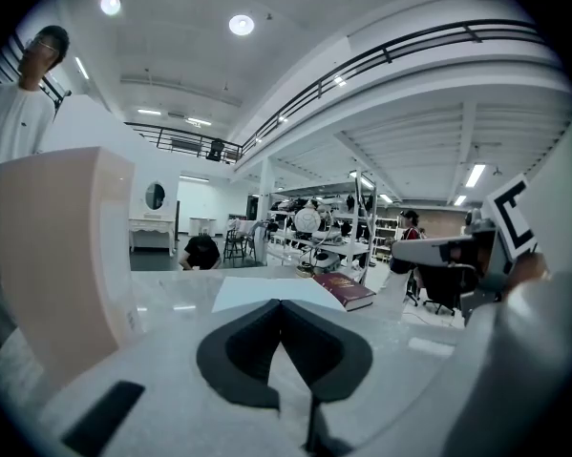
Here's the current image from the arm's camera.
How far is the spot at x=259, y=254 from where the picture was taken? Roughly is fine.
The spot at x=259, y=254 has a depth from the camera of 304 cm.
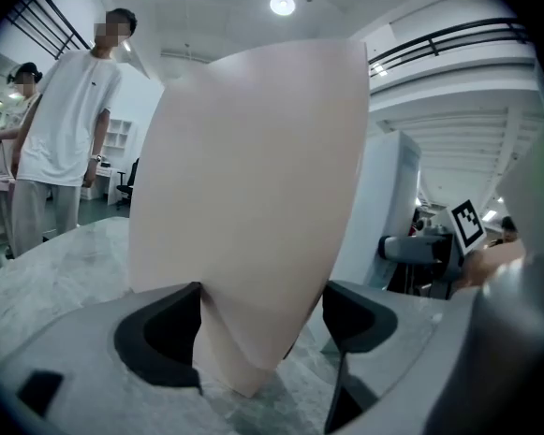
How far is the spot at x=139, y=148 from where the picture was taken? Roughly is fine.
The spot at x=139, y=148 has a depth from the camera of 223 cm.
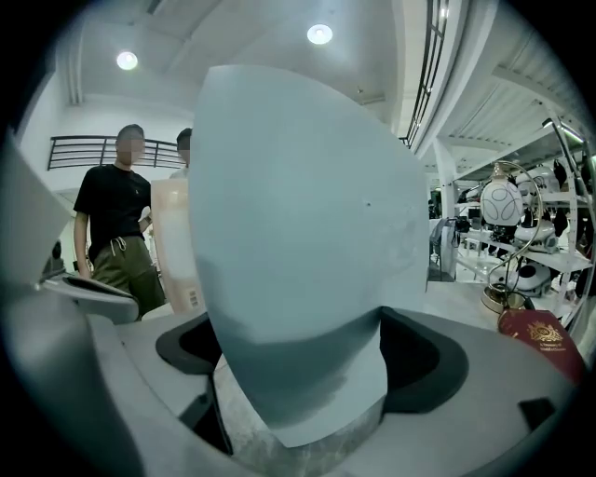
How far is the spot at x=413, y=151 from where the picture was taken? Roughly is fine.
The spot at x=413, y=151 has a depth from the camera of 269 cm.
